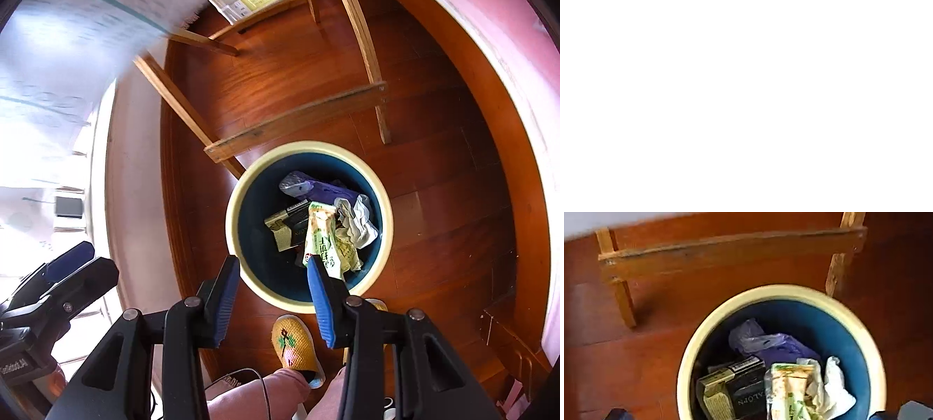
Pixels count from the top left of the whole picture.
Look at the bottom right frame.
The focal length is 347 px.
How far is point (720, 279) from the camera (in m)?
0.680
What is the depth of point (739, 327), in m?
0.461
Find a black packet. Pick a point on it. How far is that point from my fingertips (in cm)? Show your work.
Where the fingertips would meet: at (749, 417), depth ≈ 13.1 cm
Black packet: at (744, 394), depth ≈ 48.1 cm
Forward = object depth - fingertip depth = 48.1 - 13.1 = 35.0 cm
Right of the fingertips ≈ -0.8 cm
Down from the fingertips ≈ 6.1 cm
Distance = √(forward² + right² + down²) = √(35.0² + (-0.8)² + 6.1²) = 35.5 cm
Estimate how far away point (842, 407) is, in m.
0.456
